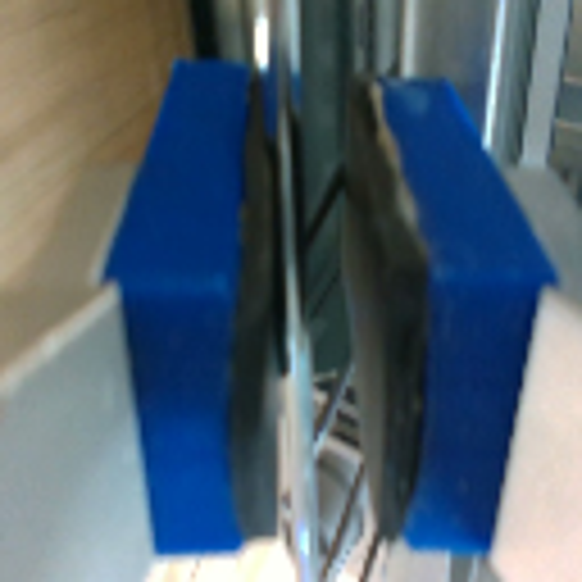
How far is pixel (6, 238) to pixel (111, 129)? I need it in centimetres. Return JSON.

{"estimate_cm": 4.0}

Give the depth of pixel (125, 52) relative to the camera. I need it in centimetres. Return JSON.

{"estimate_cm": 17.1}

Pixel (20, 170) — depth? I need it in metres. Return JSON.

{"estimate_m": 0.148}

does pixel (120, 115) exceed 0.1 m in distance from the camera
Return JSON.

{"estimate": true}

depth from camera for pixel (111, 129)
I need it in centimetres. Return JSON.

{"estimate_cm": 17.1}

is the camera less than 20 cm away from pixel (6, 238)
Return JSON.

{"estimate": true}

